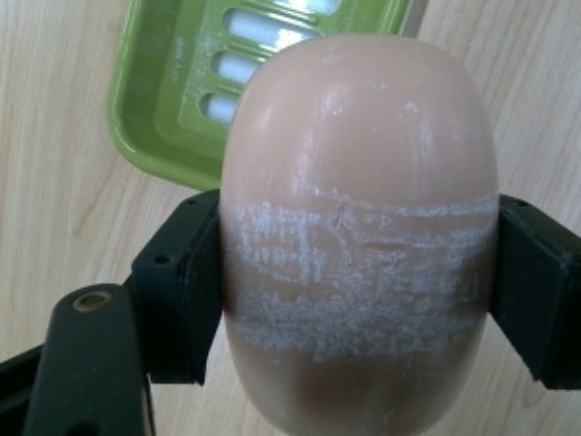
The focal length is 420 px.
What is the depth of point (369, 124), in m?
0.07
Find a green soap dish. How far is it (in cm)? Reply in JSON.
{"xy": [205, 29], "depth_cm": 16.4}
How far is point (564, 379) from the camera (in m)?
0.07
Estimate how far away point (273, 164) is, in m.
0.07
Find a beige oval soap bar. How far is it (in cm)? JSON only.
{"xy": [361, 199], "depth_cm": 6.5}
